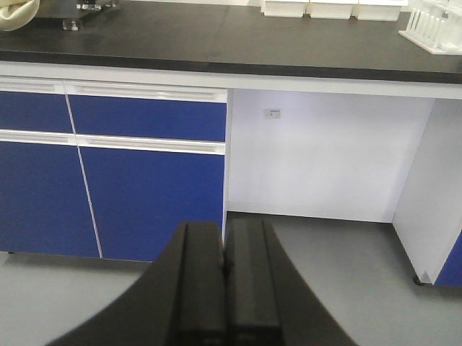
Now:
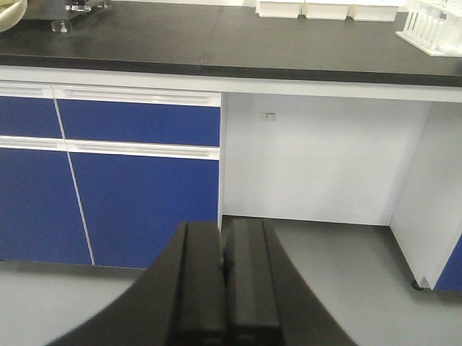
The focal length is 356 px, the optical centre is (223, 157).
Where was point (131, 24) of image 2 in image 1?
[139, 22]
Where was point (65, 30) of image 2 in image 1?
[76, 28]
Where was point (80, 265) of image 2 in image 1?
[88, 258]
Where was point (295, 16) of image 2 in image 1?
[300, 16]
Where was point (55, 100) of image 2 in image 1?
[67, 96]
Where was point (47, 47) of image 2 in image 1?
[59, 45]
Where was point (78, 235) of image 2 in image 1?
[86, 228]
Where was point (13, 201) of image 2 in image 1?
[24, 194]
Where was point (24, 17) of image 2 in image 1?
[37, 15]
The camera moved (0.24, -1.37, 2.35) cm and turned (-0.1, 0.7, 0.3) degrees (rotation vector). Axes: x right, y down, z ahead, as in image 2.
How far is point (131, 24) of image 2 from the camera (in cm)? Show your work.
Same point in image 1: (139, 22)
Lens distortion: small
With the camera's turn undone = (139, 22) rotated by (0.1, -0.7, -0.3) degrees = (134, 21)
Disparity in x = 134 - 131 = 3 px, too small to triangulate
Estimated depth ≈ 106.0 cm
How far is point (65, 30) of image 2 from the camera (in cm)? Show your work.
Same point in image 1: (76, 28)
Lens distortion: small
With the camera's turn undone = (76, 28) rotated by (0.1, -0.7, -0.3) degrees = (70, 27)
Disparity in x = 70 - 65 = 5 px, too small to triangulate
Estimated depth ≈ 96.0 cm
